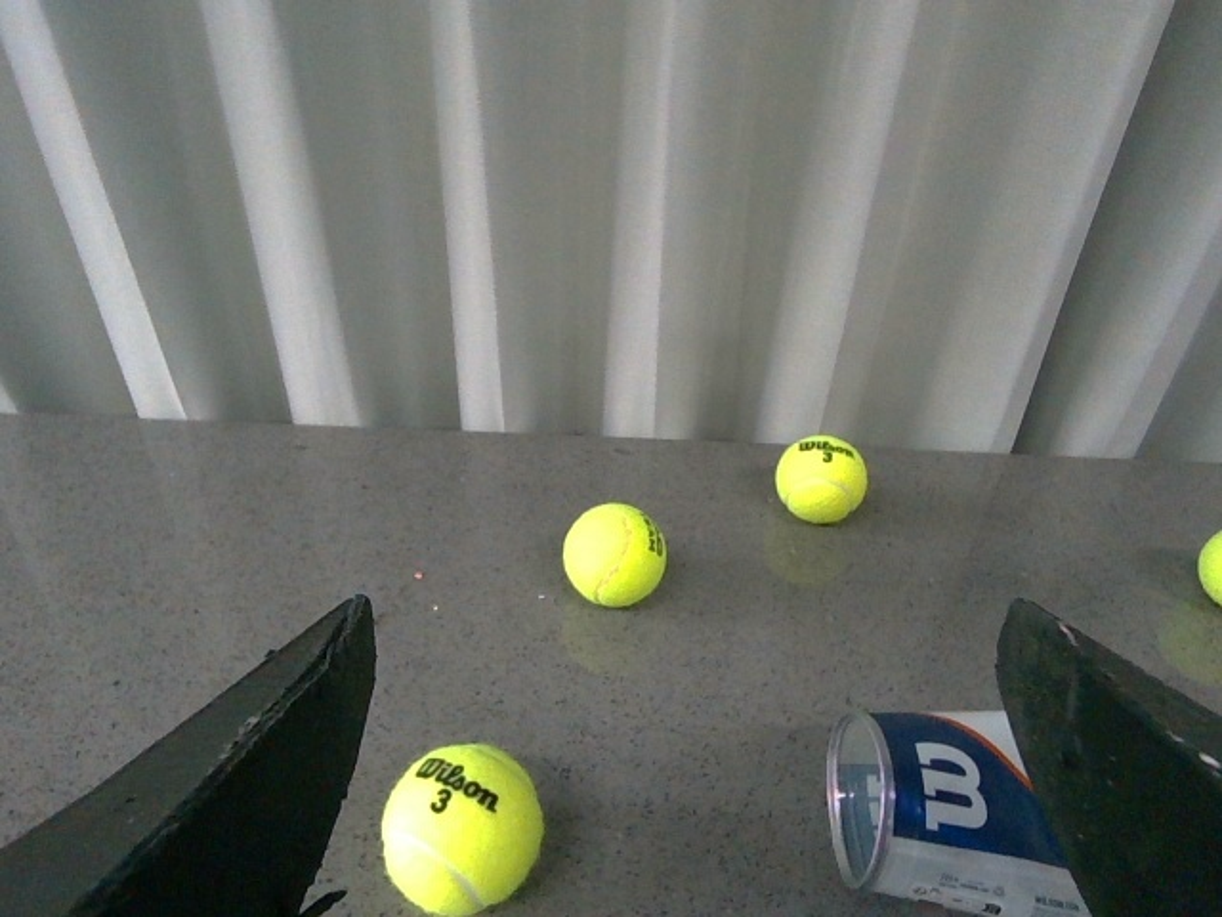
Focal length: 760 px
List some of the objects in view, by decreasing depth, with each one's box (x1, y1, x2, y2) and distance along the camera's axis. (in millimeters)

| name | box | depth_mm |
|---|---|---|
| yellow tennis ball | [775, 436, 867, 523] | 577 |
| yellow tennis ball | [1197, 531, 1222, 606] | 543 |
| yellow tennis ball | [563, 502, 666, 608] | 480 |
| yellow tennis ball | [382, 743, 544, 917] | 306 |

